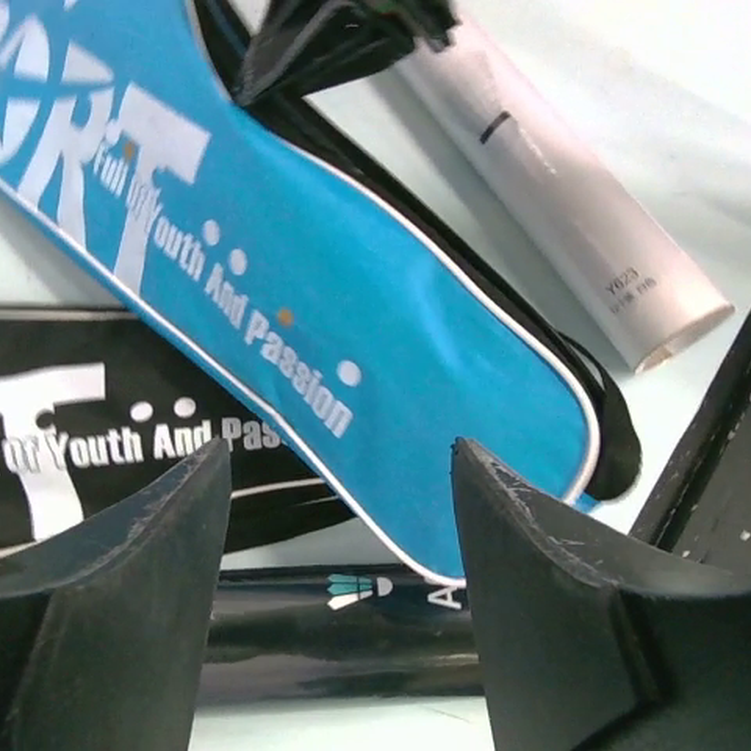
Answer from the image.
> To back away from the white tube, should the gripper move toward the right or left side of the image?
left
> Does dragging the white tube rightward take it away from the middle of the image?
yes
